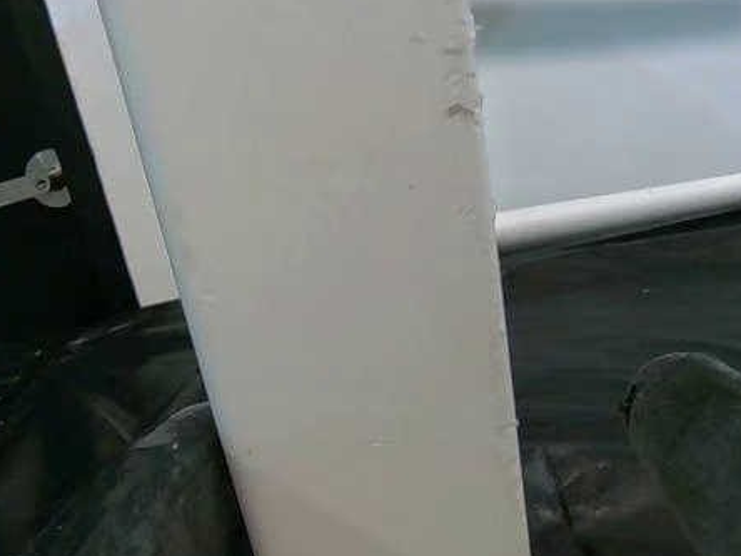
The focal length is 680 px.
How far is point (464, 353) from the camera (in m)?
0.08
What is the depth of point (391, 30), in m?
0.07
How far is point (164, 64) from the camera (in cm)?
6.9
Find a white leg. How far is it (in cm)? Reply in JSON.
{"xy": [299, 72], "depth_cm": 6.9}
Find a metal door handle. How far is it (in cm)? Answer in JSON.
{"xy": [42, 184], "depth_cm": 69.7}
